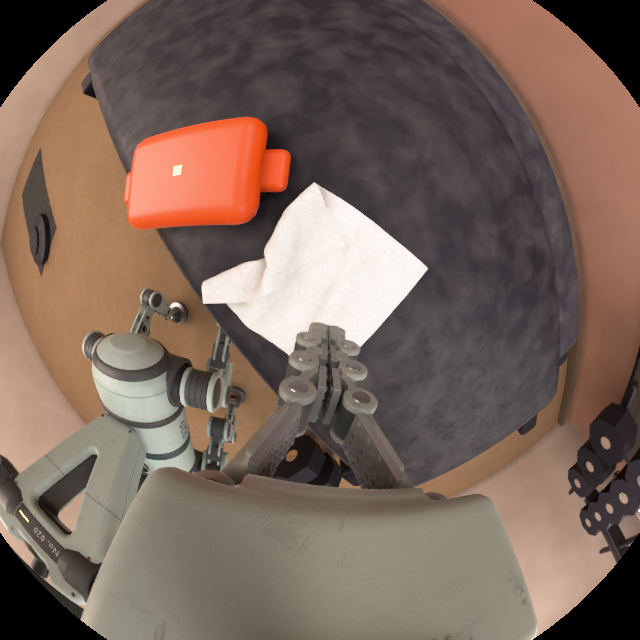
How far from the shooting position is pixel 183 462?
18.99 inches

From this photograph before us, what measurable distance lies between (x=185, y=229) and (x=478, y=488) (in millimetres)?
2445

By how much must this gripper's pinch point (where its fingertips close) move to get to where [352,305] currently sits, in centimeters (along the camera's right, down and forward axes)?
(3.7, -3.7, 13.3)

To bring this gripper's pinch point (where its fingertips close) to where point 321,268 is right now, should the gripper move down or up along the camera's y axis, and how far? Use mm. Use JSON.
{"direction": "up", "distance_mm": 79}

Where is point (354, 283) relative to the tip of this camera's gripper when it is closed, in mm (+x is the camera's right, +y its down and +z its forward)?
(38, -62, 120)

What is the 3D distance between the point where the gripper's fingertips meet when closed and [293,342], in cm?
15.4

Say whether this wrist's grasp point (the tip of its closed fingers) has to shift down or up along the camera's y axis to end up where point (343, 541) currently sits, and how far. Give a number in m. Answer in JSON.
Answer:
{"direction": "down", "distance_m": 0.019}

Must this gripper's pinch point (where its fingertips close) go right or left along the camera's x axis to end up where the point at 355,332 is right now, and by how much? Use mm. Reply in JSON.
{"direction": "right", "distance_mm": 42}

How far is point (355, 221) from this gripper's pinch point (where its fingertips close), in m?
0.17

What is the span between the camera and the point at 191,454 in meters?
0.53

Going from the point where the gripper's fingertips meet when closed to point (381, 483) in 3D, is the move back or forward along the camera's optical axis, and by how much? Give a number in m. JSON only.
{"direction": "back", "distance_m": 0.088}

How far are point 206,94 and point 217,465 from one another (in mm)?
894

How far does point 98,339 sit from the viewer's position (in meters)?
0.41

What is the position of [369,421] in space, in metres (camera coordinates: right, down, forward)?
(0.018, 0.038, 0.079)

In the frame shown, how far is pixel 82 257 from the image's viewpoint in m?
0.74

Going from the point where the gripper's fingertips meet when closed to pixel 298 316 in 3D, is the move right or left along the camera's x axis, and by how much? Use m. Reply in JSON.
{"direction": "left", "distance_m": 0.030}

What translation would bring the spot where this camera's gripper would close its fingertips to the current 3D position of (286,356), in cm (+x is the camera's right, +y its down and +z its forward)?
(-4.8, 3.0, 16.1)

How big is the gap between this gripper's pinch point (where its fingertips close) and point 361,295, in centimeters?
14.5

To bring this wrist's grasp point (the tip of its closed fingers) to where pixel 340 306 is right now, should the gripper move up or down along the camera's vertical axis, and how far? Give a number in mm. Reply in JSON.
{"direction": "up", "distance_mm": 35}

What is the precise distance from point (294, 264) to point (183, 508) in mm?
252
